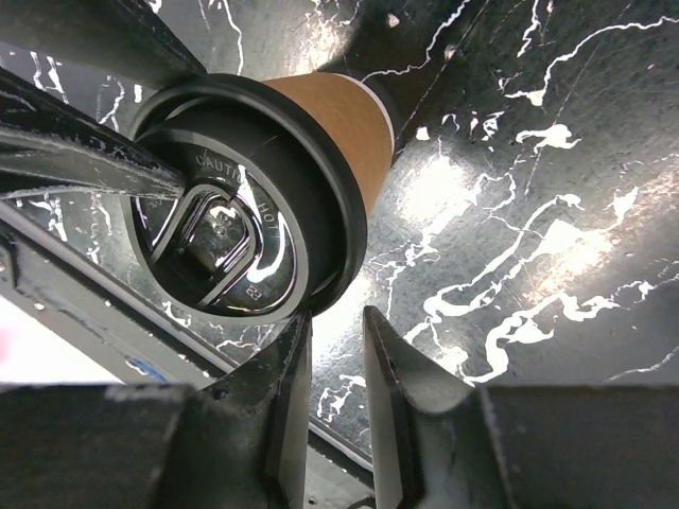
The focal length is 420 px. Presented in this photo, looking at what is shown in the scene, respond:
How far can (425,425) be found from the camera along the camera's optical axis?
0.175 feet

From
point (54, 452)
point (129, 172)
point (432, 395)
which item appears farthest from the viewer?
point (129, 172)

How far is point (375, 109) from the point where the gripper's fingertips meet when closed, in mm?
89

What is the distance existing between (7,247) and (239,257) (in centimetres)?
38.4

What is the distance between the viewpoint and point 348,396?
324 mm

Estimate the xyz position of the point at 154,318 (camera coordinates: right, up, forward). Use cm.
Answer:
(-17.1, -5.4, 37.3)

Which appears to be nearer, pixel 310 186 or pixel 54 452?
pixel 54 452

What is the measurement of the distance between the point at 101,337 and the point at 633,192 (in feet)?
1.514

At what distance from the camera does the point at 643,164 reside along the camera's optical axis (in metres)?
0.165

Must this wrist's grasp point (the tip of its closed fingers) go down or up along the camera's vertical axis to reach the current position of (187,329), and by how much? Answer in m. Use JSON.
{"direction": "down", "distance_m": 0.042}

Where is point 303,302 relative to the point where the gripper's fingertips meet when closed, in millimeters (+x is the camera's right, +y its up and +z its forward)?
(-11, 5, -14)

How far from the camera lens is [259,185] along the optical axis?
0.370ft

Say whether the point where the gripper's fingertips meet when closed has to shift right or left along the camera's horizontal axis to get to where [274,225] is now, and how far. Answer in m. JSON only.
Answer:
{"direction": "left", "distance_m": 0.018}

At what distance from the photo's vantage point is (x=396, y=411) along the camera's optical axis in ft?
0.253

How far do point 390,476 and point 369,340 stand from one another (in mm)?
42

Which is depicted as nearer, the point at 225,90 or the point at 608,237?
the point at 225,90

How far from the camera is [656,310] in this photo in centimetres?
19.5

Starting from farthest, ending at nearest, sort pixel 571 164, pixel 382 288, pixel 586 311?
1. pixel 382 288
2. pixel 586 311
3. pixel 571 164

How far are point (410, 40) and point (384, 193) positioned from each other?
7.2cm

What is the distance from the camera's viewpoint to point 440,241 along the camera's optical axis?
219mm

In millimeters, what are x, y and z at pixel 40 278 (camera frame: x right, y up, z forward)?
(-299, -19, 405)

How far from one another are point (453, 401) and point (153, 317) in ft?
1.183

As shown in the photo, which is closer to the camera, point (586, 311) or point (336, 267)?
point (336, 267)

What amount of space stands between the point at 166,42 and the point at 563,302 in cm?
20.6

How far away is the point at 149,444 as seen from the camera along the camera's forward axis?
0.112ft

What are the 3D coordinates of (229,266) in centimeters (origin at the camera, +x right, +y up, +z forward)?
(-3.8, -0.3, 13.7)

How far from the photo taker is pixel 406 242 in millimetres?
228
